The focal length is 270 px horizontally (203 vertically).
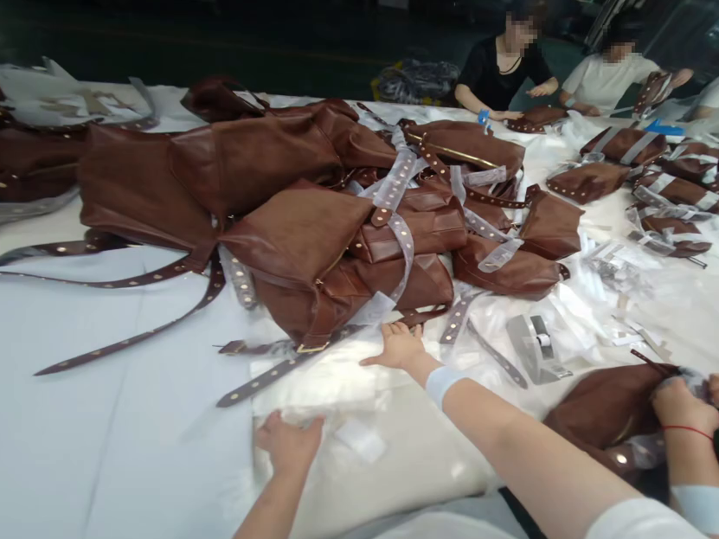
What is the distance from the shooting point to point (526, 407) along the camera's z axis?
0.505 meters

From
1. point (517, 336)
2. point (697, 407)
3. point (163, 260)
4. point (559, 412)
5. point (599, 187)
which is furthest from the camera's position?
point (599, 187)

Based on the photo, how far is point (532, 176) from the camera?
1161mm

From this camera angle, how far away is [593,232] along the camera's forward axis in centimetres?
83.3

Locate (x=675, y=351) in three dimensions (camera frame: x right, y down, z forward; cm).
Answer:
(89.6, 31.9, 53.7)

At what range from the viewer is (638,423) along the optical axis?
351 millimetres

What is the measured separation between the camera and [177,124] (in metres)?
1.330

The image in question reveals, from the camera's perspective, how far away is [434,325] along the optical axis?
65.7 centimetres

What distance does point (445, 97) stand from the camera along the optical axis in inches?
84.77

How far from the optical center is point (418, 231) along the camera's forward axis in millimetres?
652

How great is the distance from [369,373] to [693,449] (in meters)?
0.536

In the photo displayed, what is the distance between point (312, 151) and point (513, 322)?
715 mm

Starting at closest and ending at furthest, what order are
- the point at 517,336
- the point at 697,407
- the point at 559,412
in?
the point at 697,407 < the point at 559,412 < the point at 517,336

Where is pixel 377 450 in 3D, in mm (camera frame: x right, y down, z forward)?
(34, 460, 509)

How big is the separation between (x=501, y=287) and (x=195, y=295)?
0.705 meters

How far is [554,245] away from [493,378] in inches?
20.87

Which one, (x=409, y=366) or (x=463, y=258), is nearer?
(x=409, y=366)

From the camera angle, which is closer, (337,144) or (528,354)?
(528,354)

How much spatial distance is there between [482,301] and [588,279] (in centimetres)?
38.3

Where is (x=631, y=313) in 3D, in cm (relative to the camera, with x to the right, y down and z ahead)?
(82.0, 17.8, 62.1)

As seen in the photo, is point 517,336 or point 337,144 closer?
point 517,336

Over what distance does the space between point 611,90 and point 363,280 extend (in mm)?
2383

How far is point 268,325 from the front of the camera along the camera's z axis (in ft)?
2.390
